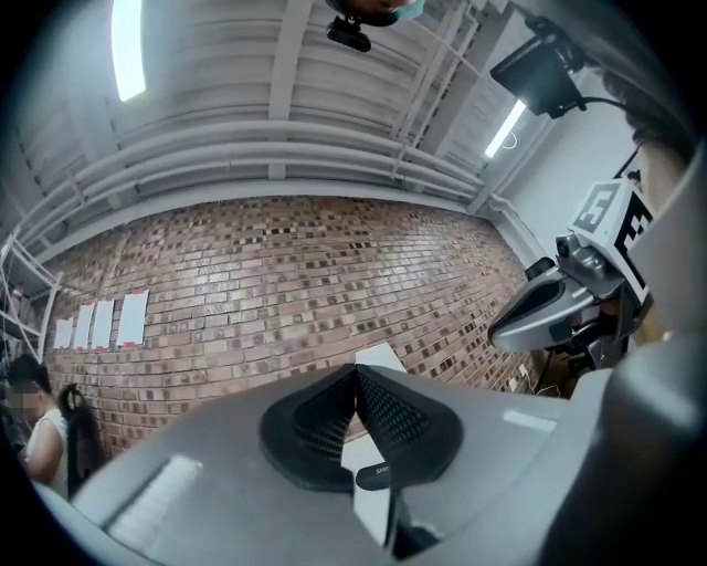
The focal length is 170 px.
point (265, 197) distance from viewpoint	1.15 meters.
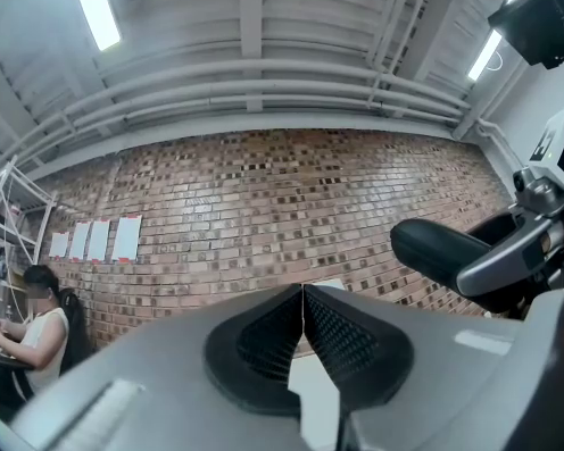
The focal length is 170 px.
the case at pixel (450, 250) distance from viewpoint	0.11 meters.
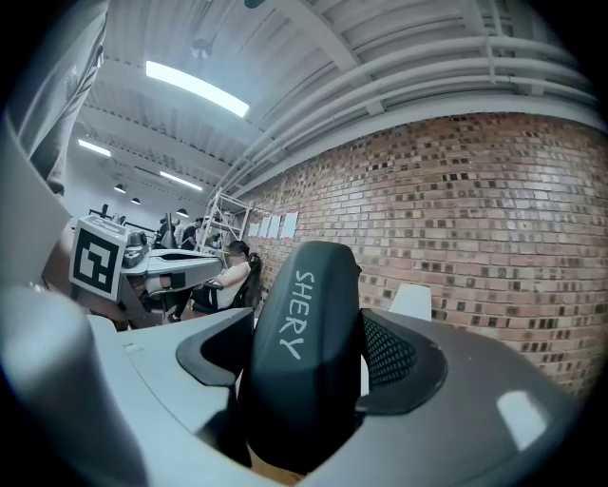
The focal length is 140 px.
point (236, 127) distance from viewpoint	1.78 meters.
